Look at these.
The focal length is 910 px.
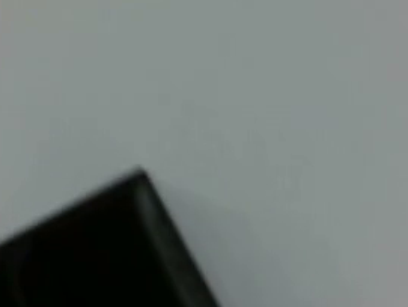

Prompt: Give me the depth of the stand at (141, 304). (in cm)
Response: Close to 59cm.

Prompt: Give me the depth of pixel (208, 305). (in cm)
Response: The depth is 60cm.

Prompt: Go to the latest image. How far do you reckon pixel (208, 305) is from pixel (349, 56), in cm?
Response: Straight line: 19cm.

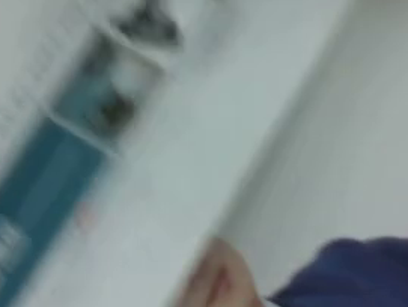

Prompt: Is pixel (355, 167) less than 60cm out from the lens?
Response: Yes.

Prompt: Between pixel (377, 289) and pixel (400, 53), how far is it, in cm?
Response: It's about 7cm.

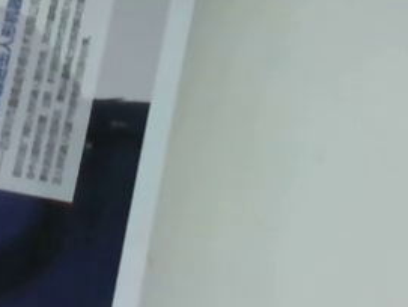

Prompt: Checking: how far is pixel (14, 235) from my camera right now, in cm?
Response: Somewhere near 28cm.

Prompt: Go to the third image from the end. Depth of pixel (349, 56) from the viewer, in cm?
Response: 59cm from the camera.

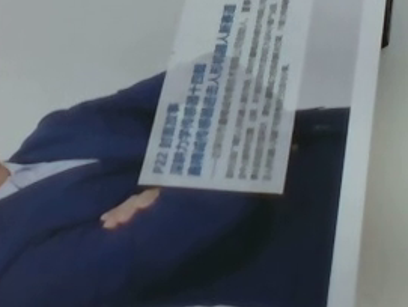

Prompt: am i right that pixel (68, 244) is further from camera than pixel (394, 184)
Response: No.

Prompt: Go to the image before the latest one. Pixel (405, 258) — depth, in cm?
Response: 36cm or so.

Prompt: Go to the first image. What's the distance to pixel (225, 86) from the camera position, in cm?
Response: 59cm from the camera.

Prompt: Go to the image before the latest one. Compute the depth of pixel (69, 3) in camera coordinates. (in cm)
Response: Looks like 31cm.

